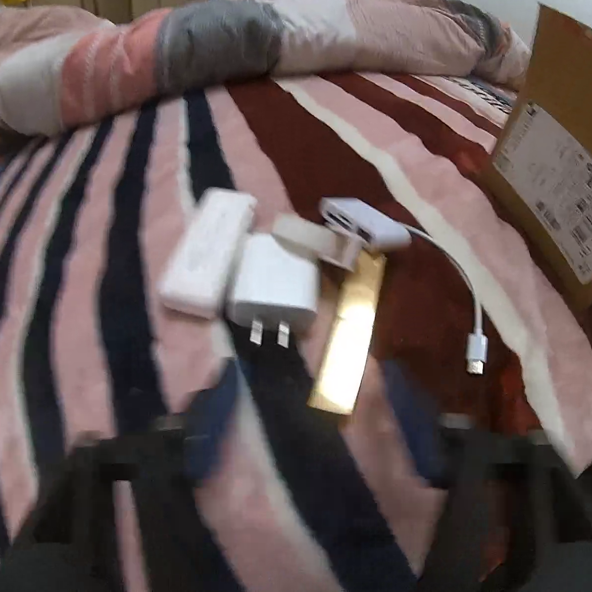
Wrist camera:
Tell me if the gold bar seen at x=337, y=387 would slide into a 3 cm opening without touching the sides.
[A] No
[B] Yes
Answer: [B] Yes
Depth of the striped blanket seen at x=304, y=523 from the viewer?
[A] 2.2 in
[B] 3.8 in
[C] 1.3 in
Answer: [B] 3.8 in
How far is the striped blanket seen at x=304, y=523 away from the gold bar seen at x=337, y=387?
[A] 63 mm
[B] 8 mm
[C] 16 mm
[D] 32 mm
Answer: [A] 63 mm
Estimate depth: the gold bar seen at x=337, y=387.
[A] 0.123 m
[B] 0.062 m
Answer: [A] 0.123 m
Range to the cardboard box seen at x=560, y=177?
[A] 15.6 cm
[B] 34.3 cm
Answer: [A] 15.6 cm
